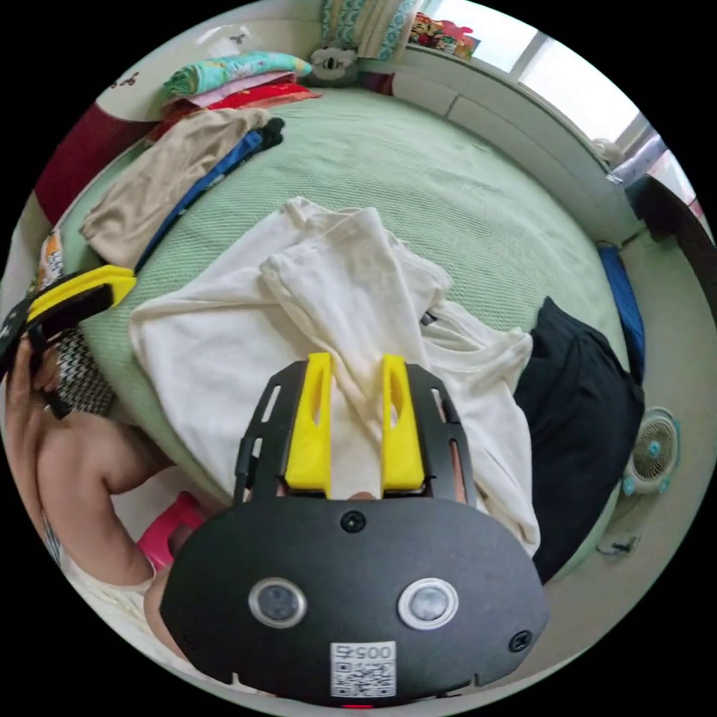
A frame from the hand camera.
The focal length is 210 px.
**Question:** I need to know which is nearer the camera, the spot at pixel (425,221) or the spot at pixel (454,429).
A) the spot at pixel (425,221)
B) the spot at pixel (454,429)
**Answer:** B

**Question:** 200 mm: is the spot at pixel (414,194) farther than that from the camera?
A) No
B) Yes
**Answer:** B

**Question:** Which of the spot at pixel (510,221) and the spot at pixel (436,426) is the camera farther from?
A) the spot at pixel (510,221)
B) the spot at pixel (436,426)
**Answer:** A

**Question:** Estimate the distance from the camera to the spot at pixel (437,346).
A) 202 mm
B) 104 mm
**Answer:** A

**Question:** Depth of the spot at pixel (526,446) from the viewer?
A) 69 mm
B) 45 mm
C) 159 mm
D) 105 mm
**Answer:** C

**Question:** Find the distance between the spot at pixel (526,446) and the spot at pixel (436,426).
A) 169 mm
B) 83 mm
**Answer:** A

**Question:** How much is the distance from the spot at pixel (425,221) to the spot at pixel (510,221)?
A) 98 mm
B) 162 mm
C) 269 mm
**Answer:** C

